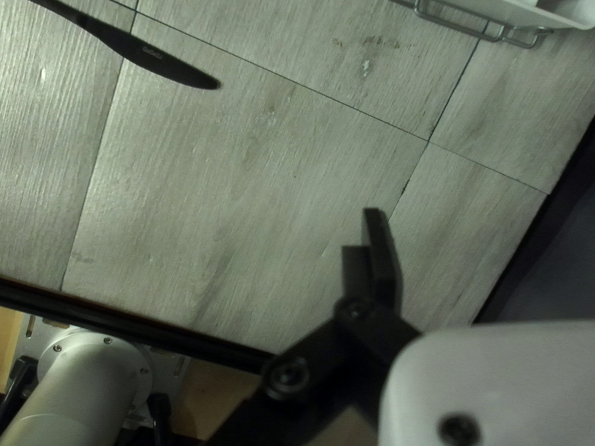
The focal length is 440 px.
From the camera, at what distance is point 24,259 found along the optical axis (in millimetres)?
495

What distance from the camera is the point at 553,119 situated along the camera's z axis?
1.496 ft

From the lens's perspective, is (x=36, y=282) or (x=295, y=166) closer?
(x=295, y=166)

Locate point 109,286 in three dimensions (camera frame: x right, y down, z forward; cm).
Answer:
(-20.6, 7.0, 51.0)

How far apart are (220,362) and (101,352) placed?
12.6 cm

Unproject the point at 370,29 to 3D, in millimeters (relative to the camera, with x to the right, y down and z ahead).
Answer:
(70, -185, 420)

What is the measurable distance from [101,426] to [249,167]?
28.3cm

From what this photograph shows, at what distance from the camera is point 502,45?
428 millimetres

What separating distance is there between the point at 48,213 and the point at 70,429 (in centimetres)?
21.1

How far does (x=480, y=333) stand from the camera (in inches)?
3.17

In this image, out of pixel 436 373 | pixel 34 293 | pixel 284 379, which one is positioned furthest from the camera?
pixel 34 293

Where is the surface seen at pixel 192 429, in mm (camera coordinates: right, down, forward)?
(-135, 267, 590)

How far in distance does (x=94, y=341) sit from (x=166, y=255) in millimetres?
121

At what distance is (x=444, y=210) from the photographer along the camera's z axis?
1.608 feet

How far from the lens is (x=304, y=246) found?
0.500 metres

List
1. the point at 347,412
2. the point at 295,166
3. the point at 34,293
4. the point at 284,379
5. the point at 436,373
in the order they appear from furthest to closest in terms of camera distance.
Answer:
the point at 347,412 → the point at 34,293 → the point at 295,166 → the point at 284,379 → the point at 436,373

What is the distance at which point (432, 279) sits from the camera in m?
0.521

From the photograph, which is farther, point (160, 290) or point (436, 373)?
point (160, 290)

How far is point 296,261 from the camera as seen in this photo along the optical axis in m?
0.506

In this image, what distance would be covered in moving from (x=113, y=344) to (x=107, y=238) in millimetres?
119

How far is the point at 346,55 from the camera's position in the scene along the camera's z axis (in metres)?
0.429

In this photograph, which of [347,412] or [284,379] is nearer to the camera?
[284,379]

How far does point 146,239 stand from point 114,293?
3.05 inches
